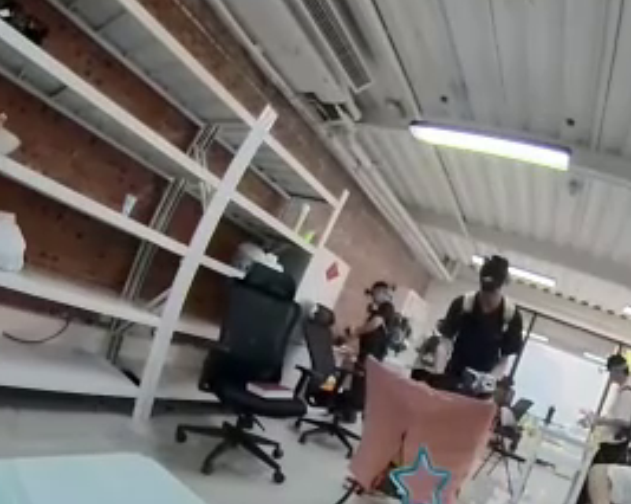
Q1. How far is it from point x=566, y=76 over to point x=327, y=306? In feet, please. A rough figure will do.
A1. 8 feet

Q2. Where along the depth axis is point x=232, y=405, counting from the camera? In feet, please. A rough figure will do.
A2. 6 feet

Q3. Along the camera's viewing axis, how much farther is point x=405, y=223 than point x=315, y=138? In feet, please. A rough figure will do.
A3. 3 feet

Q4. Camera distance of point x=596, y=391? In feet, please. A rough figure will do.
A4. 11 feet

Q5. For point x=353, y=171 and point x=327, y=306, whose distance to the camera is larger?
A5. Point x=353, y=171

Q6. From where this photo was taken, how far away is point x=566, y=76? In feet, please. A rough figure will do.
A6. 6 feet

